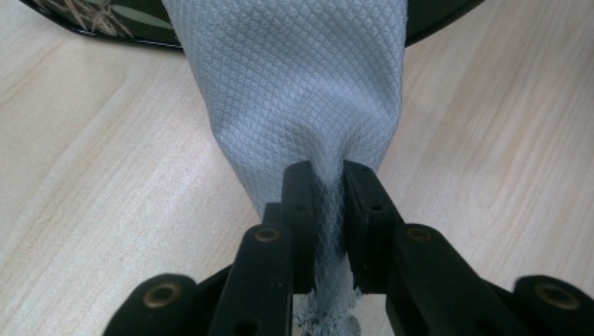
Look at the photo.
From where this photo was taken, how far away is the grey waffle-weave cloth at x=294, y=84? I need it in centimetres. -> 9.3 cm
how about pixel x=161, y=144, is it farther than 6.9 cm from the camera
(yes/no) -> Yes
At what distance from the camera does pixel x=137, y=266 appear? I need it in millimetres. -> 114 mm
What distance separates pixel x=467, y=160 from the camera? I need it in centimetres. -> 14.0 cm
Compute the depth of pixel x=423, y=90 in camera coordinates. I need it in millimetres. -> 142 mm
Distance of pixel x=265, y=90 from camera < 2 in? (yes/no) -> No
